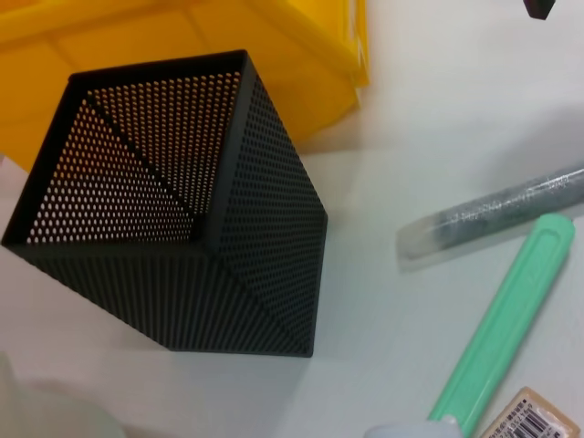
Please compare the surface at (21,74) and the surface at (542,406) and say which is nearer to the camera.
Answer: The surface at (542,406)
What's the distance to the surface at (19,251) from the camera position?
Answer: 17.4 cm
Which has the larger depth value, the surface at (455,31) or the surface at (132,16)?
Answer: The surface at (455,31)
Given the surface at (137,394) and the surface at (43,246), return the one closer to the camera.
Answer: The surface at (43,246)
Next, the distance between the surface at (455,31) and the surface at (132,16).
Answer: 17.7 cm
